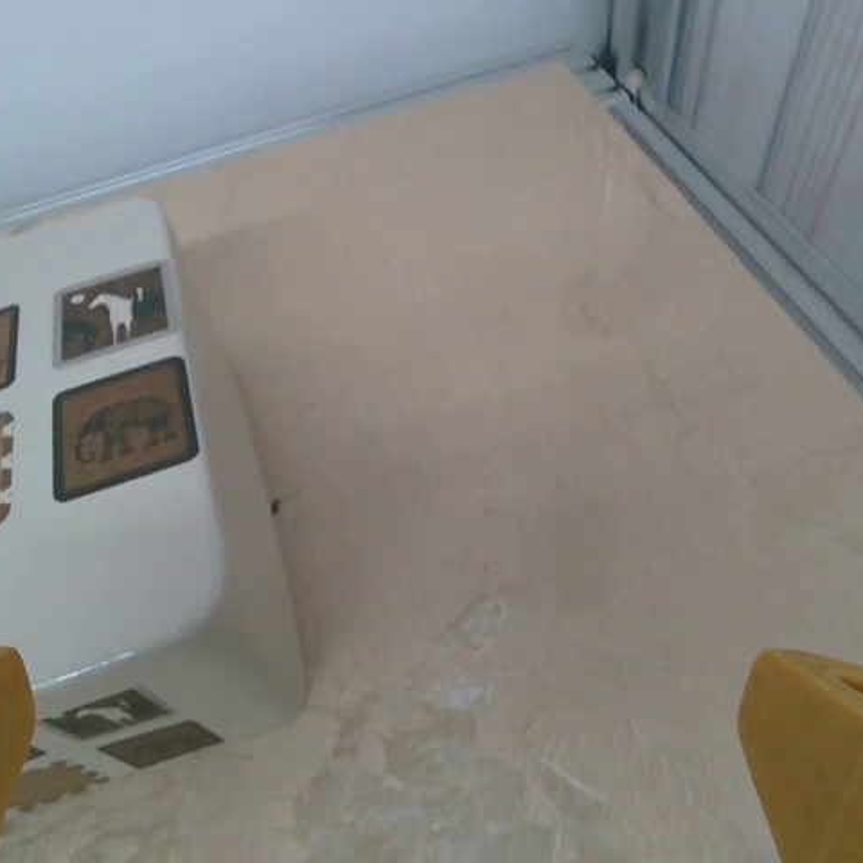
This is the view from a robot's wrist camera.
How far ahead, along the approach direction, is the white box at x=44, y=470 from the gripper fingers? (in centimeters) 9.2 centimeters
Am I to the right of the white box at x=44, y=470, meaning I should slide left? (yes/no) yes
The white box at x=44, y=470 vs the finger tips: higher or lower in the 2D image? higher
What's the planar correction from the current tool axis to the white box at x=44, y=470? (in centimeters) 9.1 centimeters to the left / 2.2 centimeters down
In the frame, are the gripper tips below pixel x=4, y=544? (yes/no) yes
